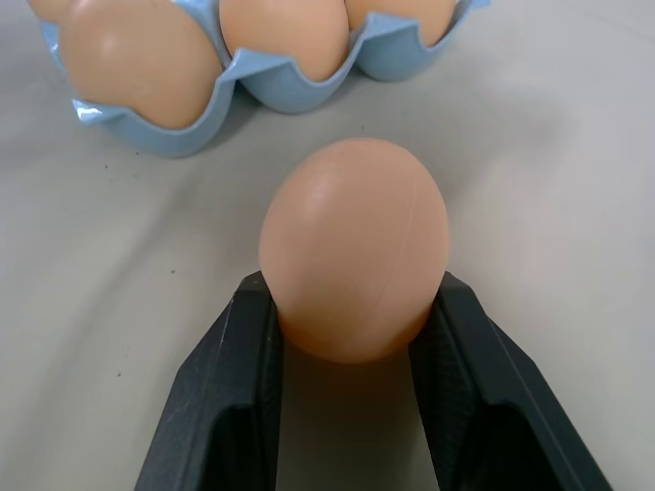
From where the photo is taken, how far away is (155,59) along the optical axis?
10.4cm

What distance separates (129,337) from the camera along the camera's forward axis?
0.318 feet

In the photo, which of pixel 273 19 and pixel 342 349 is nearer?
pixel 342 349

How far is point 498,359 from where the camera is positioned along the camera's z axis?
0.06 metres

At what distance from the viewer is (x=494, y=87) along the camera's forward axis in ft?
0.52

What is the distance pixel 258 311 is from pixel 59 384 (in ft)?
0.19

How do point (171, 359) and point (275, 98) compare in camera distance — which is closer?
point (171, 359)

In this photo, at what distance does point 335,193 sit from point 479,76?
0.414ft

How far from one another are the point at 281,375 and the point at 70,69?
0.318 feet

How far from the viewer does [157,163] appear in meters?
0.14

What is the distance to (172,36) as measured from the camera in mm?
106

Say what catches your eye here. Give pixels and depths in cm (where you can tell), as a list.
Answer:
- carton (256, 88)
- egg (353, 248): 6.9 cm

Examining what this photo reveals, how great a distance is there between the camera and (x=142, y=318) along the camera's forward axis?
0.10 m

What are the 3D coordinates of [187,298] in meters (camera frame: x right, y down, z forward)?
(-0.034, 0.014, 0.103)

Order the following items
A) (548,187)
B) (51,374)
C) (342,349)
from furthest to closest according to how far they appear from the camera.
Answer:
(548,187), (51,374), (342,349)

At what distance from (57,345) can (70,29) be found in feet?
0.26

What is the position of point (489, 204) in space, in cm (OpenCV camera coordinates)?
(5.0, -1.2, 12.1)

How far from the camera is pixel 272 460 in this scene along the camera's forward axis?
6.6cm
